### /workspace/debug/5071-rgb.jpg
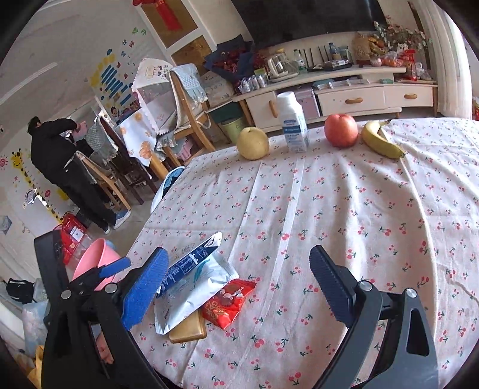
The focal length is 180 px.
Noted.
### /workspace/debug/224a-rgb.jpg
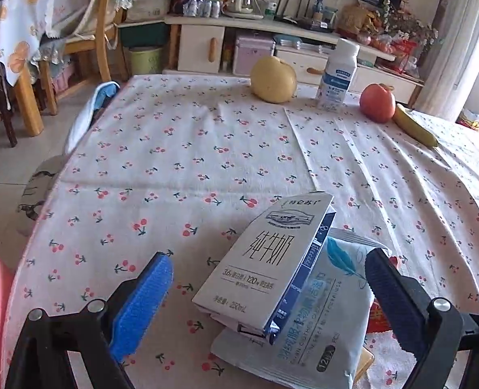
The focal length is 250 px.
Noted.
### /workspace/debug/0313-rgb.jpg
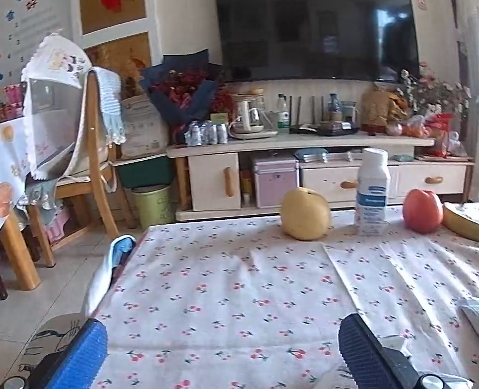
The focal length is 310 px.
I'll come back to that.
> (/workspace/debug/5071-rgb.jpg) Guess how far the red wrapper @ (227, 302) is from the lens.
0.198 m
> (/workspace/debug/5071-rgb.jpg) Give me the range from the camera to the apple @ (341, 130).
0.316 m
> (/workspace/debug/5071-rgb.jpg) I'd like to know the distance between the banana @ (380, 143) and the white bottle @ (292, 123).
0.188 m
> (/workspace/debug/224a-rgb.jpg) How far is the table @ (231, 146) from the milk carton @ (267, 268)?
0.191 m
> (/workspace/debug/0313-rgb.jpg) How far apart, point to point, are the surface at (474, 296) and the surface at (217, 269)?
0.347 m
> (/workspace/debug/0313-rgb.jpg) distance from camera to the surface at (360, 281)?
0.346 m
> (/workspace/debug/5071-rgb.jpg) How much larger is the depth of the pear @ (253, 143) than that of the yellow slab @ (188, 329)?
0.218 m
